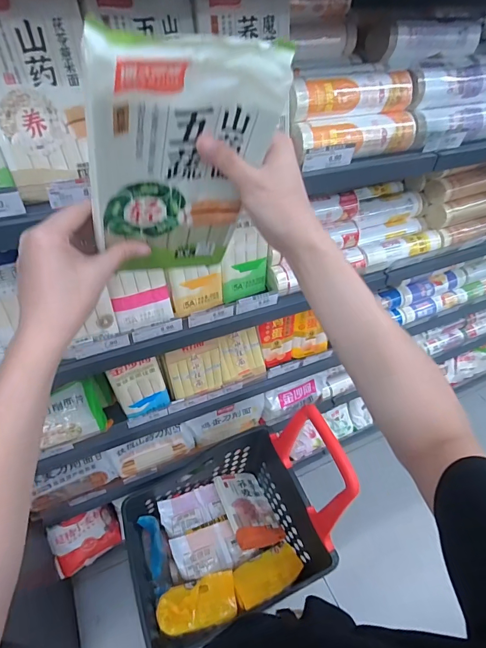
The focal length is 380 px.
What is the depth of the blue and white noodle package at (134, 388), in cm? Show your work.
Edges: (115, 396), (164, 380)
Actual span ≈ 12.3 cm
Span in pixels = √((164 - 115)² + (396 - 380)²) = 52 px
Distance from the camera = focal length × actual span / span in pixels = 380 × 12.3 / 52 = 89.9 cm
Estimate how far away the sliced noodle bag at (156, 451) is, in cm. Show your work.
Edges: (112, 466), (192, 434)
Actual span ≈ 26.5 cm
Span in pixels = √((192 - 112)² + (466 - 434)²) = 86 px
Distance from the camera = focal length × actual span / span in pixels = 380 × 26.5 / 86 = 117.1 cm
